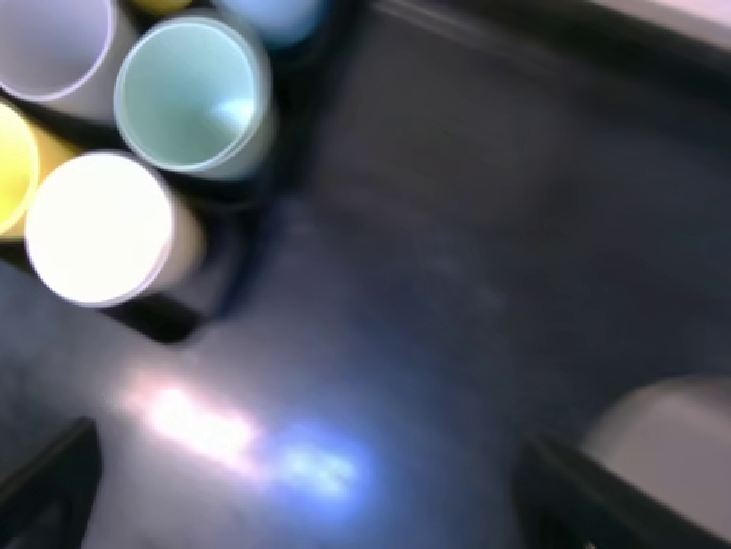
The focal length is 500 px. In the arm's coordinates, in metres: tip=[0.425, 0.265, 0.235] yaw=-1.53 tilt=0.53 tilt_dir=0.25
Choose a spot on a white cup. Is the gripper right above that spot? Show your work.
White cup: pixel (58, 43)
Where the gripper would land: (355, 337)
Gap right in the picture: about -0.159 m
Gap up in the picture: about 0.158 m
Picture right, in the arm's axes = (cos(yaw), sin(yaw)) = (cos(-1.53), sin(-1.53)) = (0.041, -0.999)
Picture up, in the arm's axes = (-sin(yaw), cos(yaw)) = (0.999, 0.041)
Move = gap right * picture right + gap up * picture up = -0.159 * (0.041, -0.999) + 0.158 * (0.999, 0.041) = (0.151, 0.165) m
Target = tip + move = (0.425, 0.265) + (0.151, 0.165) = (0.576, 0.430) m
Distance to move = sqrt(0.151^2 + 0.165^2) = 0.224 m
Lined up (within 0.02 m)? 0.224 >= 0.02, so no
